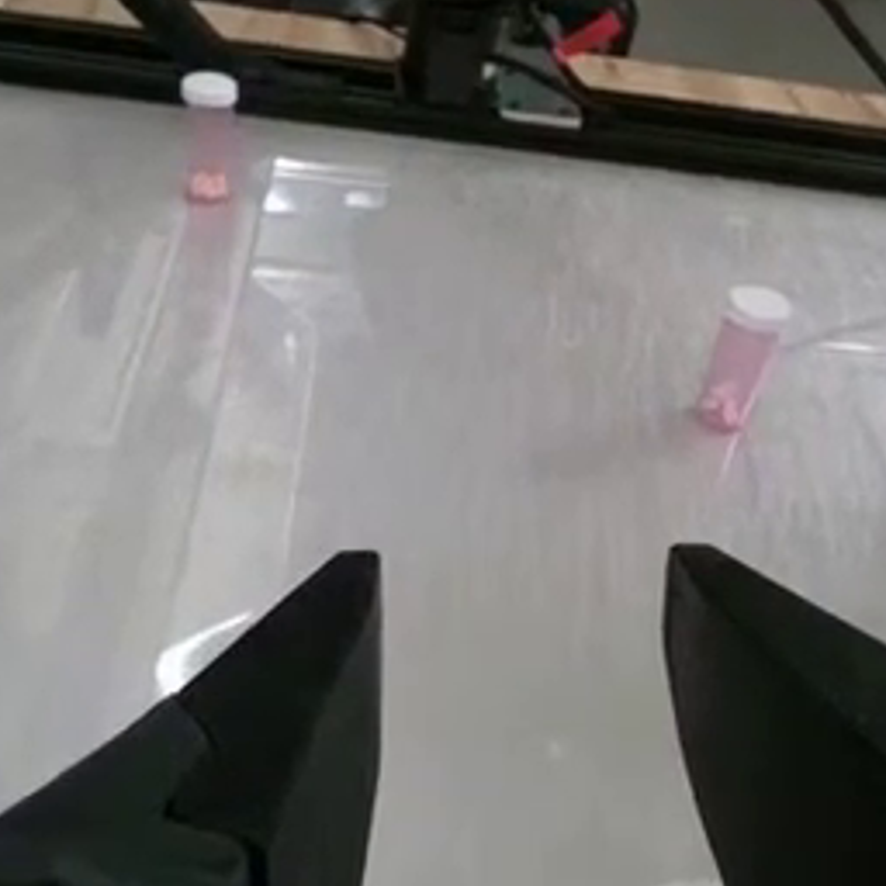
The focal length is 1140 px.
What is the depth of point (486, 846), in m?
0.321
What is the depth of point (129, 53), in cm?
68.4
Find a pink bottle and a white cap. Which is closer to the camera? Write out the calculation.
Pink bottle: at (759, 313), depth ≈ 46.1 cm
White cap: at (212, 91), depth ≈ 56.0 cm
Comparison: 46.1 < 56.0
Closer to the camera: pink bottle
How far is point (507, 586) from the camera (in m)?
0.402
